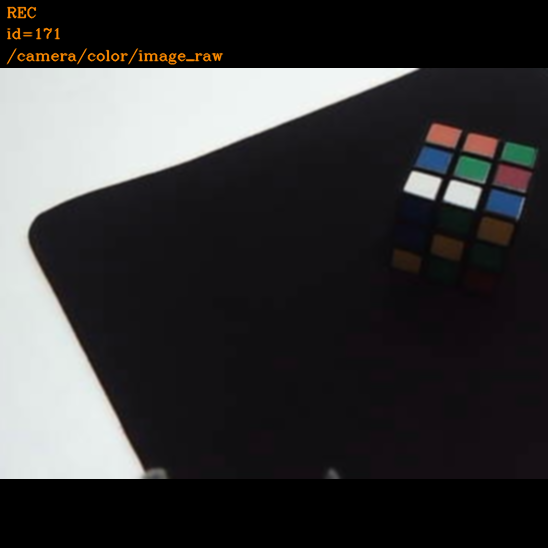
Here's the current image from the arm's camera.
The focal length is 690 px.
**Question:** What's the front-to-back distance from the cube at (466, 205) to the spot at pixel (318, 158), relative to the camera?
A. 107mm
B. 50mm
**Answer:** A.

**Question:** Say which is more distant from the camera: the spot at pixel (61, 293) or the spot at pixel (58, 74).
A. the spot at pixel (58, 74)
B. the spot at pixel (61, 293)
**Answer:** A.

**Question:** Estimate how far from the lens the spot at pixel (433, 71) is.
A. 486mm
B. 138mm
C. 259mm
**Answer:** A.

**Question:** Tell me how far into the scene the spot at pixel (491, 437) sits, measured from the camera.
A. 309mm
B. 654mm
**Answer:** A.

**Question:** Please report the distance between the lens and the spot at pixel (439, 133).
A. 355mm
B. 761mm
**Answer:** A.

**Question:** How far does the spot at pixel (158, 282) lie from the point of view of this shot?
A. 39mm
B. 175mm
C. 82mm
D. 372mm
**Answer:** D.

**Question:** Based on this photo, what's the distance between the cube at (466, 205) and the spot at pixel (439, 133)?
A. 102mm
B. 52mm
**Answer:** B.

